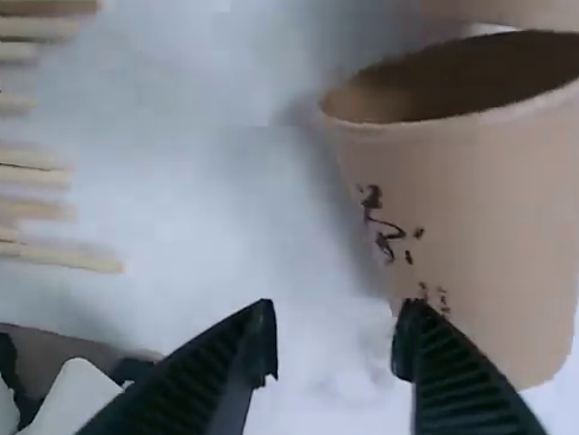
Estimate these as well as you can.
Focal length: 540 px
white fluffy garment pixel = no white fluffy garment visible
depth of the point at <44, 168> (cm) = 17.7
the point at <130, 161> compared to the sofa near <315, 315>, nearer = not in this picture
which nearer the point at <486, 414> vs the upright paper cup near <478, 181> = point at <486, 414>
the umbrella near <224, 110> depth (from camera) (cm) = can't see any umbrella
depth at the point at <303, 244> (cm) = 19.8
